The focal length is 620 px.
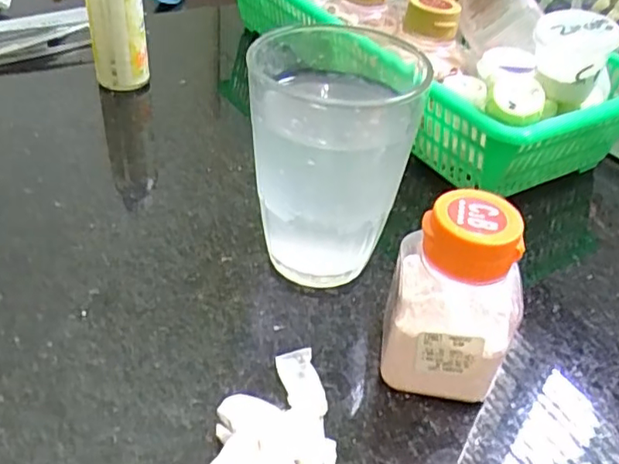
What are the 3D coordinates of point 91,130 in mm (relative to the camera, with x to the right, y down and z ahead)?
(-124, -58, 351)

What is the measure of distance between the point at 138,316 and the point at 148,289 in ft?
0.052

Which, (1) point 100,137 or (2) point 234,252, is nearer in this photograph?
(2) point 234,252

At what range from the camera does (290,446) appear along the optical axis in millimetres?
202

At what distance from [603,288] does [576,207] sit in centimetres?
9.6

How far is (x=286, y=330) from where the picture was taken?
0.810 feet

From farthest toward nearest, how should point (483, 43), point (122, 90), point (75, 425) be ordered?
1. point (122, 90)
2. point (483, 43)
3. point (75, 425)

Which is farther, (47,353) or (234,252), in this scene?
(234,252)

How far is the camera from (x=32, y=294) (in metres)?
0.251

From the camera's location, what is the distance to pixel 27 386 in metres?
0.217

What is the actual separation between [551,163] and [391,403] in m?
0.165

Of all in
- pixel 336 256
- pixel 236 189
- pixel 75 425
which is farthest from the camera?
pixel 236 189

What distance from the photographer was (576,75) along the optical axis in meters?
0.296

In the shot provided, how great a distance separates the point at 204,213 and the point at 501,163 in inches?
5.67

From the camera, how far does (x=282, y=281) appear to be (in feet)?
0.883

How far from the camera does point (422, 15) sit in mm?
335

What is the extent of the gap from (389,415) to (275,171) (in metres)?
0.098

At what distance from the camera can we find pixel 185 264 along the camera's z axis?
10.63 inches

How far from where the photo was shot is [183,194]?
0.311 meters

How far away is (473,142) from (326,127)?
0.371ft

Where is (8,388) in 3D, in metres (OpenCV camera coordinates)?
(-0.105, 0.055, 0.216)

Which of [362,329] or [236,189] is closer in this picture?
[362,329]

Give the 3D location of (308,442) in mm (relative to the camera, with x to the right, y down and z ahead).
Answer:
(0, 70, 206)
